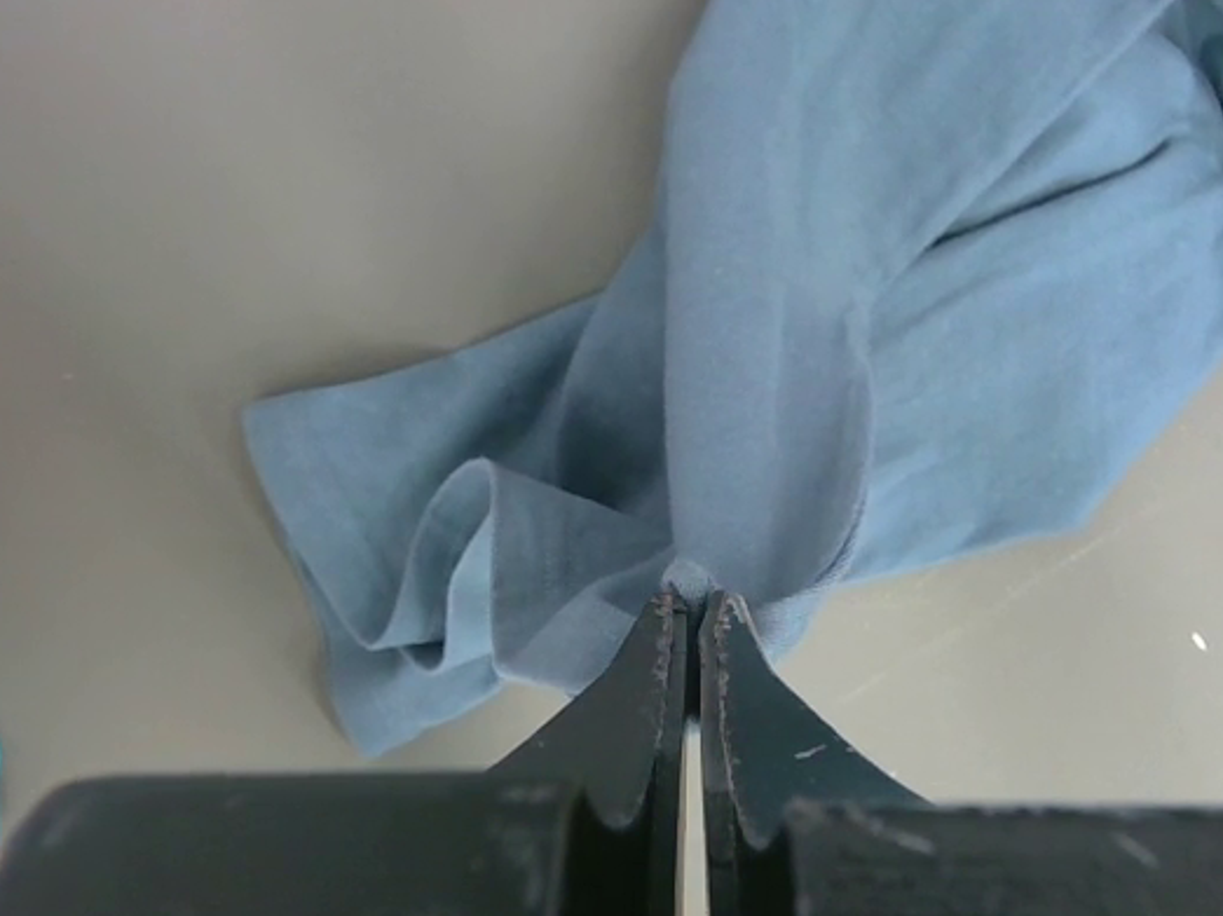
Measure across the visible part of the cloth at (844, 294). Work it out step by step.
Actual size ≈ 20.8 cm
Edges: (668, 111), (1066, 525)
Size in the image = √((1066 − 668)² + (525 − 111)²) = 574 px
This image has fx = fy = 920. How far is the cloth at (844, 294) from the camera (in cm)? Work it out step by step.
Distance = focal length × actual size ÷ size in the image = 920 × 20.8 ÷ 574 = 33.3 cm
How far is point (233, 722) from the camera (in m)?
0.326
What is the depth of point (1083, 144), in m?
0.308
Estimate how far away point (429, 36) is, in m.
0.290
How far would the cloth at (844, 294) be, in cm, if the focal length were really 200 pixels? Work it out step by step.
Distance = focal length × actual size ÷ size in the image = 200 × 20.8 ÷ 574 = 7.2 cm
